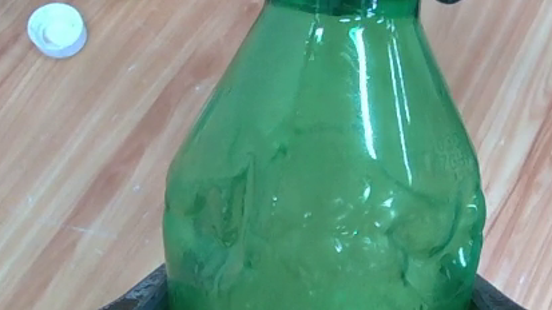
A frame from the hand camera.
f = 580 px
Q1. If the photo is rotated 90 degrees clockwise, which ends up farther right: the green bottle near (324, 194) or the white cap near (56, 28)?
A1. The white cap.

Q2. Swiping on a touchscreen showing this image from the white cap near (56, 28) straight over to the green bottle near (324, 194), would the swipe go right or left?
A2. Right.

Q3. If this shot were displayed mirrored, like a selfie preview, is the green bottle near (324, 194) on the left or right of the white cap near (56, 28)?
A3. Left.

